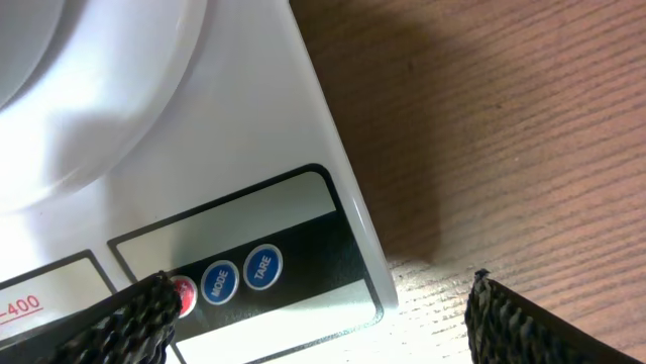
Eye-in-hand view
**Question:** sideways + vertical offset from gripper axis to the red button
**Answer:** Left 4.2 centimeters, then up 0.1 centimeters.

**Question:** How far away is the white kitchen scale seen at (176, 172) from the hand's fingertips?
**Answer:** 5.5 centimeters.

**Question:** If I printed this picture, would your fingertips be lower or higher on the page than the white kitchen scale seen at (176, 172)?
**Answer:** Lower.

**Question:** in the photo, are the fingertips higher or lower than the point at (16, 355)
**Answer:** Higher.

